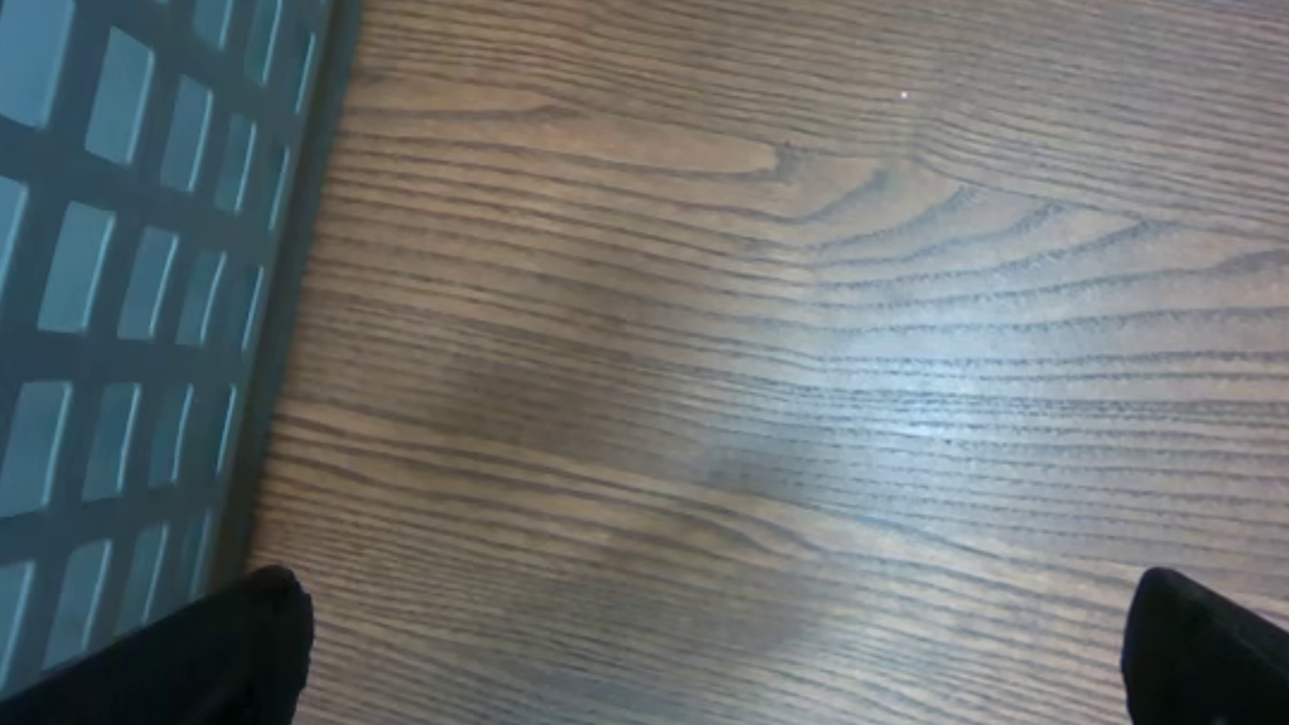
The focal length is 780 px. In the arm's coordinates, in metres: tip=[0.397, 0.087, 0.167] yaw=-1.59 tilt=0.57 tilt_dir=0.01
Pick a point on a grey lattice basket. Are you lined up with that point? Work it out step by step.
Grey lattice basket: at (147, 22)
Where the gripper would land: (711, 494)
Error right in the image ≈ -0.120 m
Error up in the image ≈ 0.106 m
Image right, in the arm's axes = (cos(yaw), sin(yaw)) = (cos(-1.59), sin(-1.59)) = (-0.019, -1.000)
Image up, in the arm's axes = (-sin(yaw), cos(yaw)) = (1.000, -0.019)
Move = error right · image right + error up · image up = -0.120 · (-0.019, -1.000) + 0.106 · (1.000, -0.019) = (0.108, 0.118) m
Goal = tip + move = (0.397, 0.087) + (0.108, 0.118) = (0.505, 0.205) m
Distance to move = √(0.108² + 0.118²) = 0.160 m
Lined up (within 0.02 m)? 0.160 ≥ 0.02, so no
